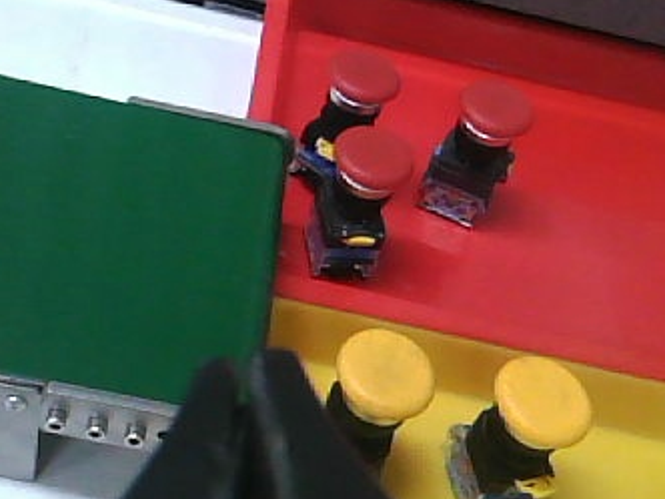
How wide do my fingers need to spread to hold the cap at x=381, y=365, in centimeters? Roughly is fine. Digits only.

4

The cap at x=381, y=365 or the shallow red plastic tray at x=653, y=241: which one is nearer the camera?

cap

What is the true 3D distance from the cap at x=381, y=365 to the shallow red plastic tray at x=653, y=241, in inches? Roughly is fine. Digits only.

10

